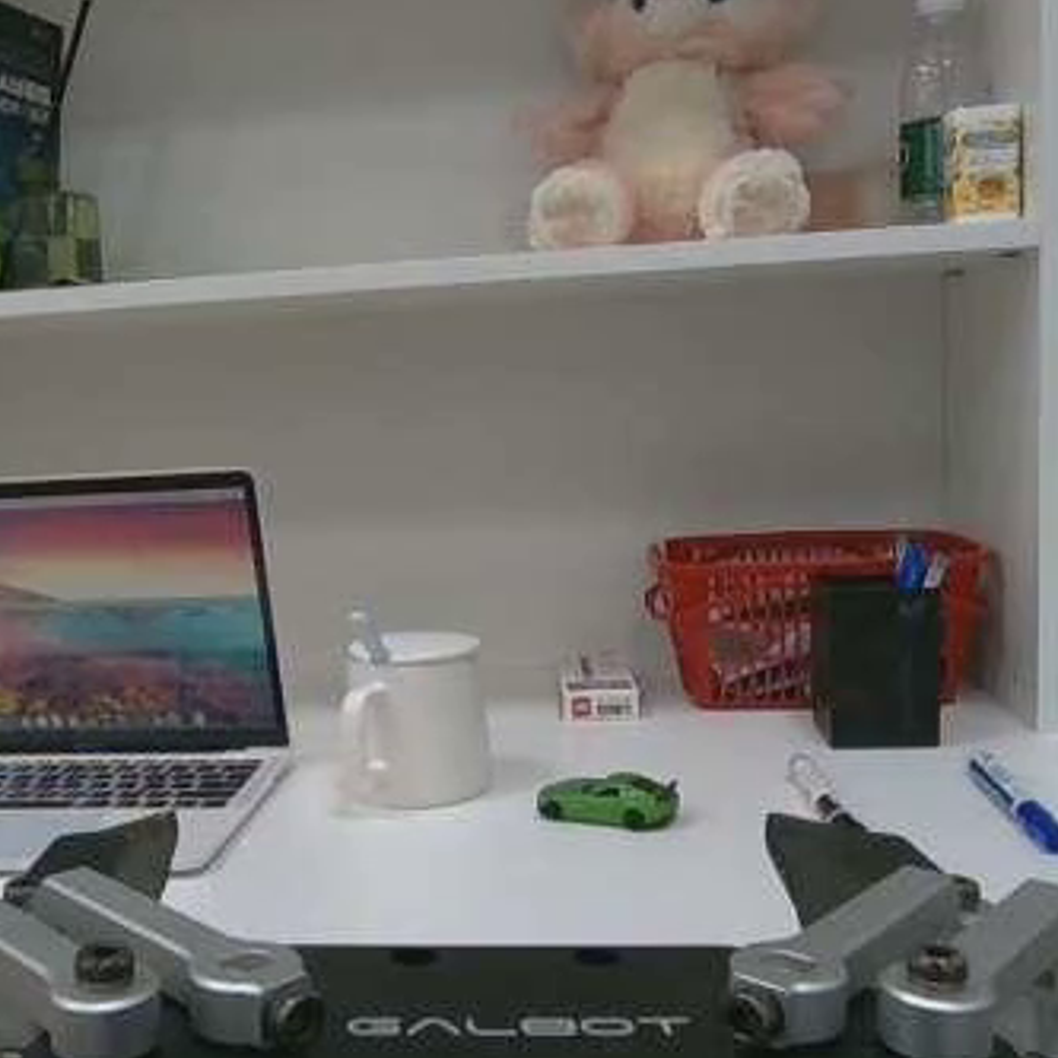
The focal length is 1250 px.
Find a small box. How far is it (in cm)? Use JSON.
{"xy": [602, 687], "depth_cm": 95.9}
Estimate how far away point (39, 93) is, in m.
1.102
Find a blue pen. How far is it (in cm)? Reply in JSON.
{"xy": [983, 767], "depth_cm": 74.2}
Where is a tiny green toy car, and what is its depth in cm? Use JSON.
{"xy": [624, 799], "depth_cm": 71.5}
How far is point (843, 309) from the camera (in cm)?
105.8
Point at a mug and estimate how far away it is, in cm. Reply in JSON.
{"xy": [417, 751], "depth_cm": 76.2}
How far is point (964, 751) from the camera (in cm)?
81.8
